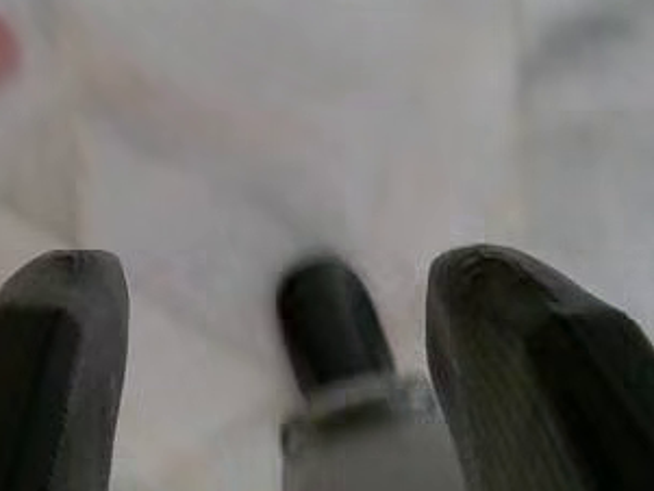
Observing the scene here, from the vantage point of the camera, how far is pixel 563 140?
2.155 ft

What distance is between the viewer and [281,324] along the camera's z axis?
0.645 meters

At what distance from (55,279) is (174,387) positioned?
587 mm

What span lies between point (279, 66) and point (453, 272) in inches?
22.24

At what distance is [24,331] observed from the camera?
0.071 metres

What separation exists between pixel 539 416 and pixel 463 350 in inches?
0.86

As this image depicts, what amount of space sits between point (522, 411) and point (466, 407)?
2.0 centimetres

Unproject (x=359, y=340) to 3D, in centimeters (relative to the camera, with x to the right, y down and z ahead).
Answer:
(2.1, 6.5, 61.6)

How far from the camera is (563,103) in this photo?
25.83 inches

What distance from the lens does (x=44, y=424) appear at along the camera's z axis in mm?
63

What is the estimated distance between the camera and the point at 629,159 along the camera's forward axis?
659mm

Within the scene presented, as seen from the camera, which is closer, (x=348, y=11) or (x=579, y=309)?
(x=579, y=309)

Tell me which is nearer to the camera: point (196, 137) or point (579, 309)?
point (579, 309)

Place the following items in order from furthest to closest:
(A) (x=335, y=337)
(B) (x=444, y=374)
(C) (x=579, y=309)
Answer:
(A) (x=335, y=337) > (B) (x=444, y=374) > (C) (x=579, y=309)

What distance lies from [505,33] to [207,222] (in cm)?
25.8

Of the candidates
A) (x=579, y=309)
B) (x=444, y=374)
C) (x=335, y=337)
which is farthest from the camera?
(x=335, y=337)

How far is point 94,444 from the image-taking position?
0.252 feet

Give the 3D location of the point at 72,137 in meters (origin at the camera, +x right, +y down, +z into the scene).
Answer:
(-0.192, -0.082, 0.642)

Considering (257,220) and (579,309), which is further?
(257,220)

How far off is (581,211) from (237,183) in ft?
0.818

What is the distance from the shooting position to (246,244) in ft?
2.134

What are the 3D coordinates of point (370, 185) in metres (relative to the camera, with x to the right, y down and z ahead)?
(0.031, -0.045, 0.652)

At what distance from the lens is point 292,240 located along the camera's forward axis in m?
0.652
